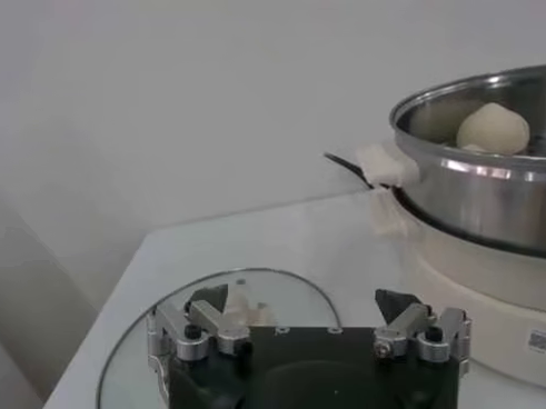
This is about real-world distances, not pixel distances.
Quick check: how far is the point at (109, 362) from the point at (391, 192)? A rough figure will do.
About 383 mm.
how far away is the point at (109, 362) from the camera in this shot
A rough figure will do.
About 441 mm.
Using depth, how far is the point at (142, 287) from the point at (479, 280)? A rough figure will do.
About 467 mm.
How much further from the lens than the point at (479, 280) is the point at (20, 131)? A rough figure will do.
About 345 mm.
Which would the camera see as farther away: the point at (482, 259) or the point at (142, 287)?
The point at (142, 287).
Depth of the point at (391, 192) from the viewer? A rough figure will do.
About 372 mm.
